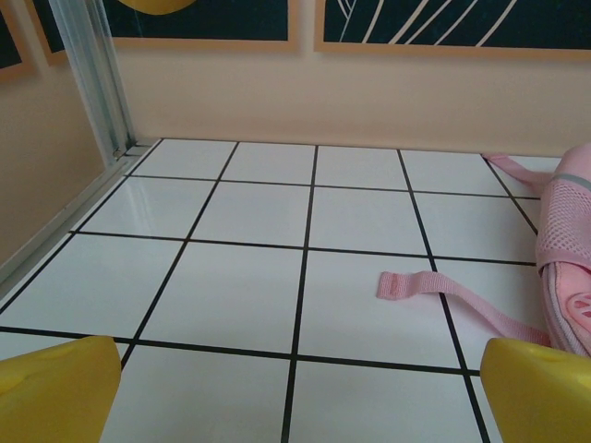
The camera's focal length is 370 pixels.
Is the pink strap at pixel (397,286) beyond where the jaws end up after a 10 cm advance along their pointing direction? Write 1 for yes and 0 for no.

1

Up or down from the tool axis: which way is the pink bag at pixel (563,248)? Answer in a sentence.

For pointing at the pink bag at pixel (563,248), the required vertical shift in the tool frame is down.

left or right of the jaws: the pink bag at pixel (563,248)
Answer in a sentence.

Pretty sure it's right.

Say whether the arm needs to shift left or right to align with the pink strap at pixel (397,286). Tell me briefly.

The pink strap at pixel (397,286)? right.

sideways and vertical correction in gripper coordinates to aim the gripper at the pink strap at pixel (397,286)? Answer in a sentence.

Go 7.3 cm to the right and 8.6 cm down.

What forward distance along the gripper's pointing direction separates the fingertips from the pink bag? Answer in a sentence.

The pink bag is 13.8 cm ahead.

